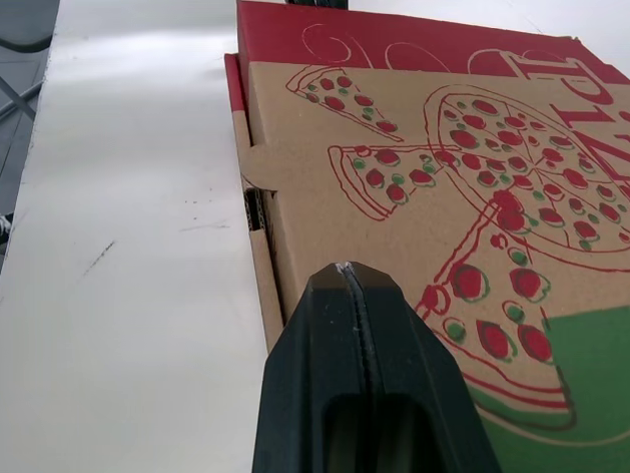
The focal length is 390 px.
(1) Say whether point (519,263) sits closer to the lens than point (571,106) does.
Solution: yes
(2) When you look at this photo, can you tell me which of the two, point (84,64) or point (158,156), is positioned farther away from the camera that took it?
Solution: point (84,64)
(3) Distance between point (273,78) and point (158,156) please
In inches, please. Digits only.
Solution: 3.4
(4) Depth to point (46,215), please. In inches, please. Digits only.
Solution: 7.1
(5) Is point (273,78) less than 10 inches from the camera?
Solution: yes
(6) Is the separation between point (501,429) and the camera under 2 inches?
Solution: no
